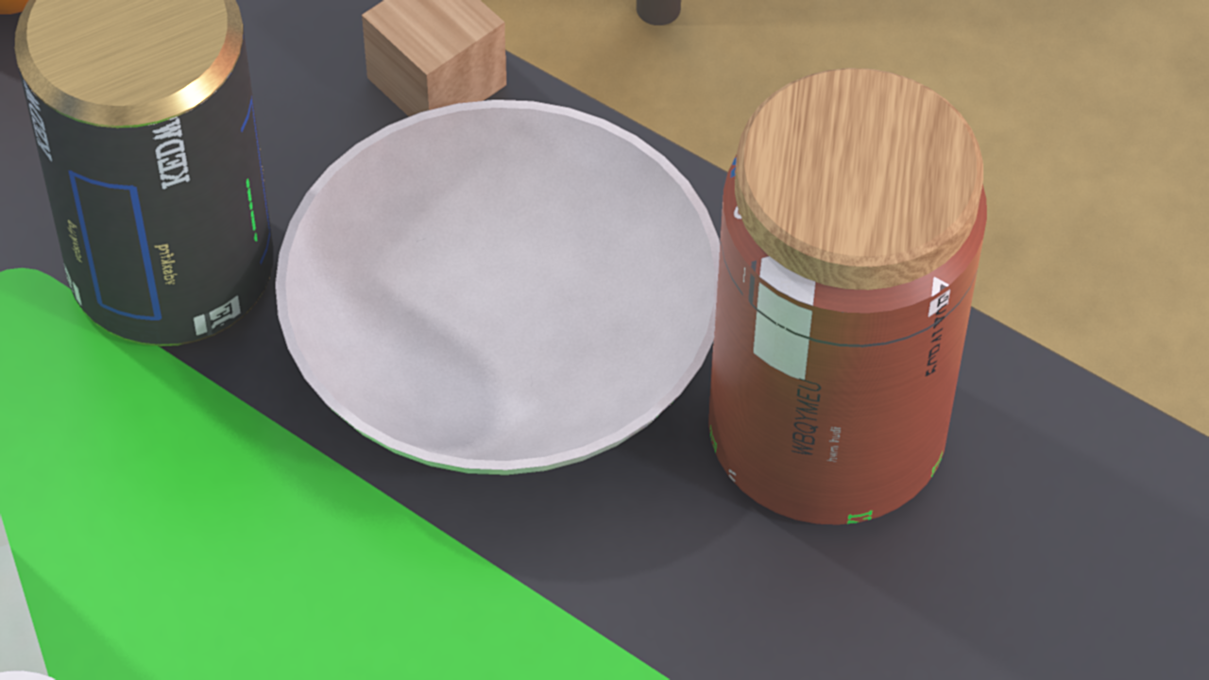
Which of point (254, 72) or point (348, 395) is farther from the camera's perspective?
point (254, 72)

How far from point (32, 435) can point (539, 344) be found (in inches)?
6.32

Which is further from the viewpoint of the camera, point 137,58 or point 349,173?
point 349,173

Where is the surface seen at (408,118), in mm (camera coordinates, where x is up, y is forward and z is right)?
(71, 1017, -62)

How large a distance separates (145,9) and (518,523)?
0.629 ft

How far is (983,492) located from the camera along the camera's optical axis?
0.98 meters

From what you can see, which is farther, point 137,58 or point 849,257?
point 137,58

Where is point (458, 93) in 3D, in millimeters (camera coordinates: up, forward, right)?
(81, 1051, -48)

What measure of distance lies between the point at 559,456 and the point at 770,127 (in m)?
0.13

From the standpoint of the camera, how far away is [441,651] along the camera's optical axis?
95.0 centimetres

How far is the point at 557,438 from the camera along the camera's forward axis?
98.2 cm

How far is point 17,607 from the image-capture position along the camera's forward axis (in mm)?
826

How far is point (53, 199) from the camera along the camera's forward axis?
3.169ft

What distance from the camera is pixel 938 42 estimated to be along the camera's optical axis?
197.5cm

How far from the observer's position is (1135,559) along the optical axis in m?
0.97

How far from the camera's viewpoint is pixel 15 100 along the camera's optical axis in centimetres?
106.3

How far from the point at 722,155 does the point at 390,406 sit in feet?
3.14
